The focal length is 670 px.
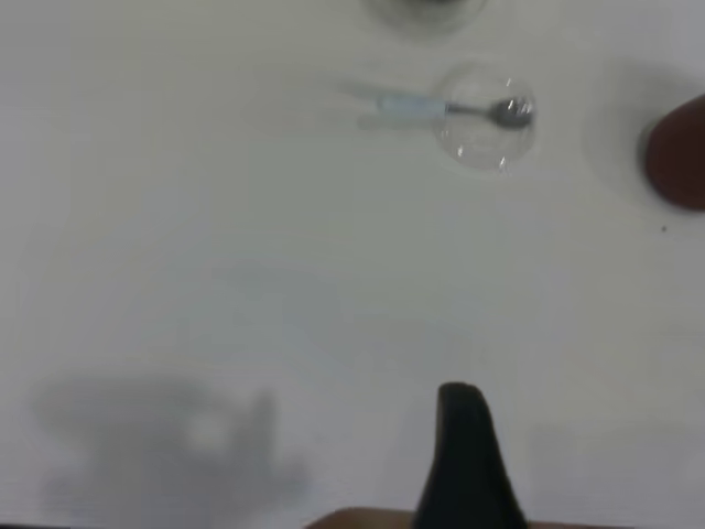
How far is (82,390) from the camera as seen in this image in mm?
432

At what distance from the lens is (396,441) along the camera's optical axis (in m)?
0.47

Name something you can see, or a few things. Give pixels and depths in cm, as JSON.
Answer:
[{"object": "spoon", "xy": [441, 108], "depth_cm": 52.8}]

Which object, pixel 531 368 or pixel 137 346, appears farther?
pixel 531 368

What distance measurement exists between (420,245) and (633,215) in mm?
185

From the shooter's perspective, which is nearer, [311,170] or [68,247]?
[68,247]

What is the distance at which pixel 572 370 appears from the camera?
20.22 inches

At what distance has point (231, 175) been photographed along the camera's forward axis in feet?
1.57

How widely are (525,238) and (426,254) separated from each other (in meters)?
0.08

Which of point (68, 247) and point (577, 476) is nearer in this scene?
point (68, 247)

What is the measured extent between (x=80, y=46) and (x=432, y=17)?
26.4 centimetres

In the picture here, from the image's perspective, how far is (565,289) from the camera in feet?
1.72

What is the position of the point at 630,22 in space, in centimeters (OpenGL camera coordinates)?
(23.2, 21.5, -58.6)

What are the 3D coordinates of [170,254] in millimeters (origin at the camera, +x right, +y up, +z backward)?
(-129, 12, -460)

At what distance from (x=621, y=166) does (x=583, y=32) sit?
119mm

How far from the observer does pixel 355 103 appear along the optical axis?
1.681ft

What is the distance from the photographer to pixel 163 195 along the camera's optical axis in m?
0.47

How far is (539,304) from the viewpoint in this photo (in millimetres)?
517
